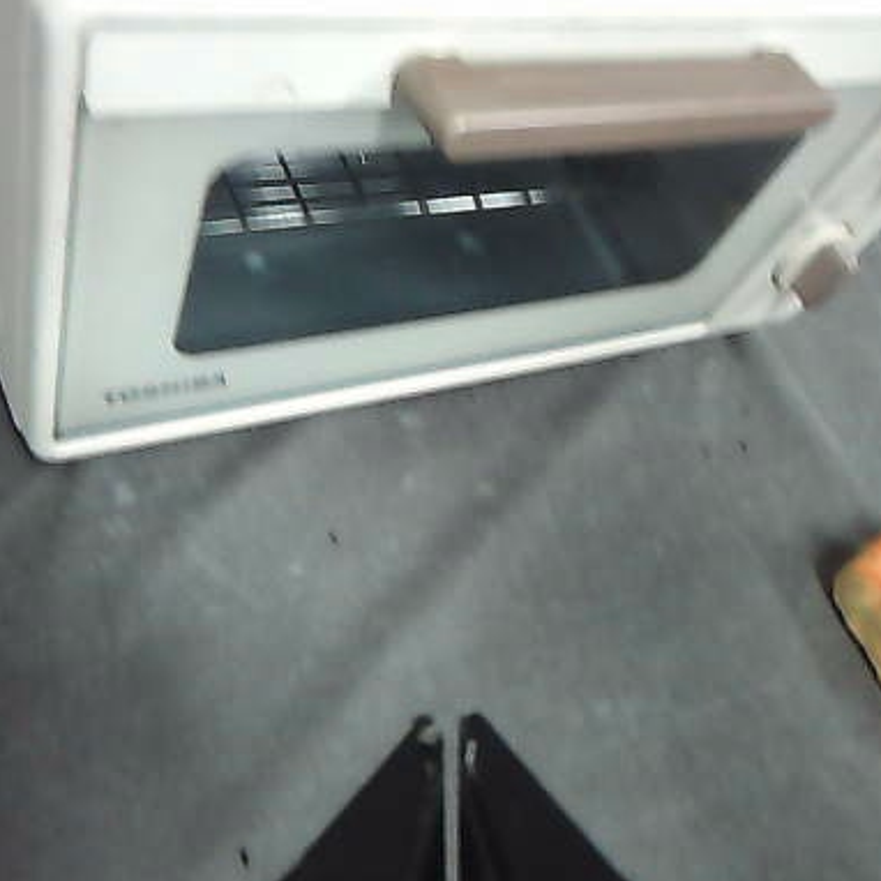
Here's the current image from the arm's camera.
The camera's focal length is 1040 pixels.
How would you describe where the handle is, relative to the fingers, on all three gripper axes, in cm? 4.1 cm to the right, then 7.2 cm up, then 17.0 cm forward
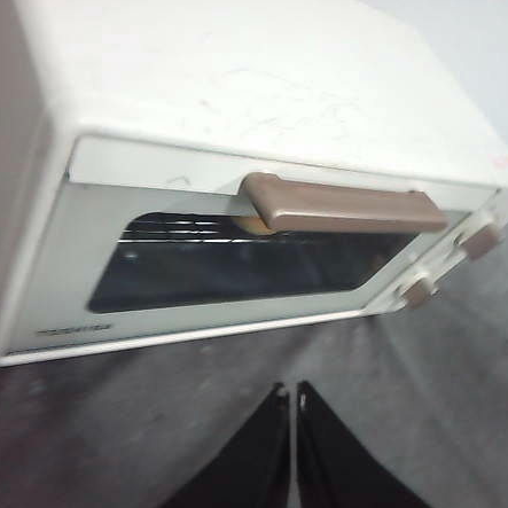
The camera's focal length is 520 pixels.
How would you describe where the oven at x=227, y=101 is, relative to the fingers, on all three gripper axes, in cm? 2.9 cm to the left, then 6.2 cm up, then 12.5 cm forward
